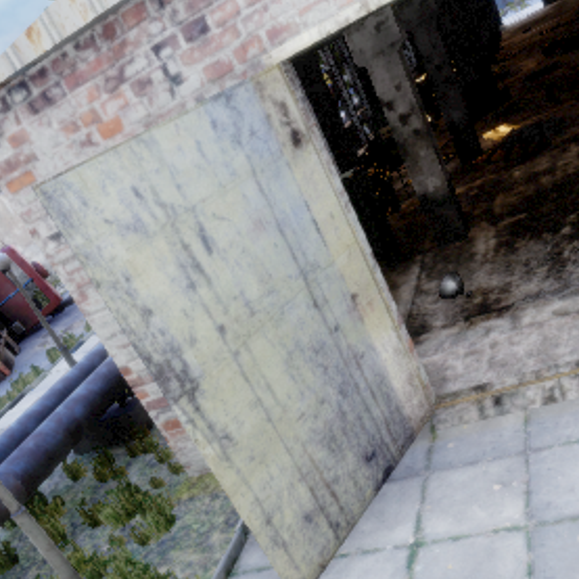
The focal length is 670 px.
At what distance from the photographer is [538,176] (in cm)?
1352

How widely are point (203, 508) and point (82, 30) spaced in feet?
17.2

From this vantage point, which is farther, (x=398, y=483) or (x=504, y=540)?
(x=398, y=483)

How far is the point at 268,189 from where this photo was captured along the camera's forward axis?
593 centimetres

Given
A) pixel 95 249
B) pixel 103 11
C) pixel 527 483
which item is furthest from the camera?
pixel 103 11

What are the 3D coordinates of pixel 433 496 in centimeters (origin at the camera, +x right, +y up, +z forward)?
(137, -198, 609)

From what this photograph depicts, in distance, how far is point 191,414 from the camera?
493 cm

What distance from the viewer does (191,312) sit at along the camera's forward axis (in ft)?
16.7

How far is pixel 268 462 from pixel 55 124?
4216 mm

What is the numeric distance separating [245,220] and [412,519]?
10.1 feet

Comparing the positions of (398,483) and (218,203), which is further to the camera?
(398,483)

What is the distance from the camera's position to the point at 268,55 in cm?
634

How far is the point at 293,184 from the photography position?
6.17m

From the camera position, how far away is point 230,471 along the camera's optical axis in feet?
16.7

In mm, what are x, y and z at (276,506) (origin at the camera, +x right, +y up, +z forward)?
(-102, -1830, 5372)

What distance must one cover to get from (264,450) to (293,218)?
2.08 m

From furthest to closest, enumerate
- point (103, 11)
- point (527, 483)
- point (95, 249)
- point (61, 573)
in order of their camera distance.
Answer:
point (61, 573) → point (103, 11) → point (527, 483) → point (95, 249)

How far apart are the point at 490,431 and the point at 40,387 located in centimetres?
1399

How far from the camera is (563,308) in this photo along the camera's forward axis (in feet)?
26.6

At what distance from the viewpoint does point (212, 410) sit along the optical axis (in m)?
5.07

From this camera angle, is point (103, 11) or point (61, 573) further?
point (61, 573)

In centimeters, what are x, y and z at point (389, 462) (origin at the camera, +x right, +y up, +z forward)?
(102, -177, 654)

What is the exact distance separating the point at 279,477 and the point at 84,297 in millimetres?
3774
